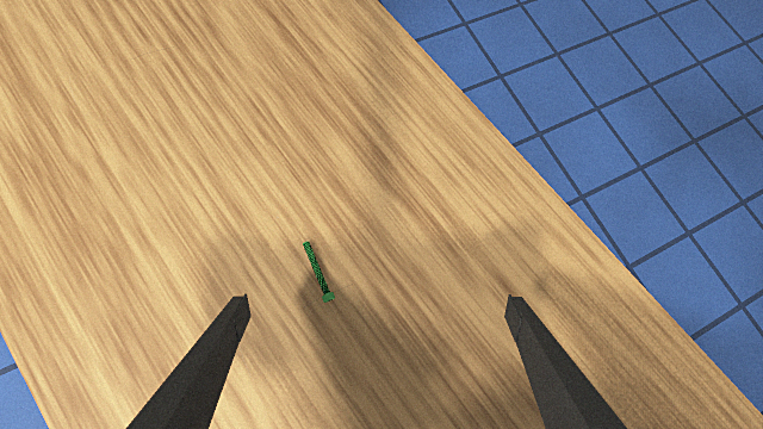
| lateral move to align with the bolt (centimeters) | 3.0 to the left |
| the bolt forward separation from the jaw tips along the gripper's axis (centimeters) | 3.4 |
| end effector to the point at (717, 104) axial (centimeters) | 14.0 |
| gripper move toward the point at (371, 354) (centimeters) | 0.4 to the left; 4.1 down; 1.2 forward |
